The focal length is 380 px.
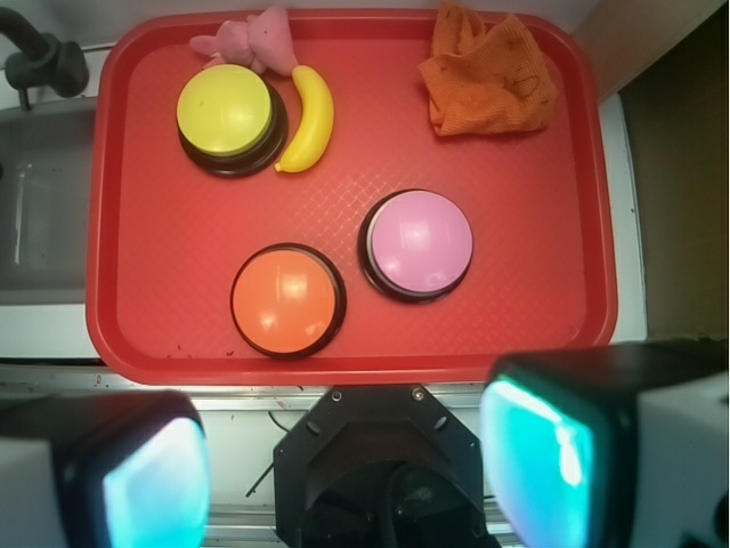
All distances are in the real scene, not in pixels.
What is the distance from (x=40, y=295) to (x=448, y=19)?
0.406 meters

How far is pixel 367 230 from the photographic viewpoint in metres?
0.278

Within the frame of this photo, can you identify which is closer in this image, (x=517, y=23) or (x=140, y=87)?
(x=517, y=23)

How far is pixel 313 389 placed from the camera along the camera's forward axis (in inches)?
11.45

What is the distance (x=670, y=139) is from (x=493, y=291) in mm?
187

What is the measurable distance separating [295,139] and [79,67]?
0.205 m

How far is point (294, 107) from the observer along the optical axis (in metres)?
0.308

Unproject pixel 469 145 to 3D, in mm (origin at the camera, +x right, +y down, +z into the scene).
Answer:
(101, -111, 307)

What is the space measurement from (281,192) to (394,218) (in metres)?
0.096

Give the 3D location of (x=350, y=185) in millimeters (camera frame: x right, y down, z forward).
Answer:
(3, -76, 306)

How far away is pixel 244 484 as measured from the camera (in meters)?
0.290

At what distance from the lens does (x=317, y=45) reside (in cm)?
31.5

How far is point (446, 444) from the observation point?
262 millimetres

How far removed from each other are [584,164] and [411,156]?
0.144m

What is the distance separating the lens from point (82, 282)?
11.83 inches

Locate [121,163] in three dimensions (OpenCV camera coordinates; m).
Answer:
(-0.192, -0.099, 0.311)

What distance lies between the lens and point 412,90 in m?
0.311

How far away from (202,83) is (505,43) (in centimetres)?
22.9

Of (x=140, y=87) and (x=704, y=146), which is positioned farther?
(x=140, y=87)

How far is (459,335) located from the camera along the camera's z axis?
0.297 metres
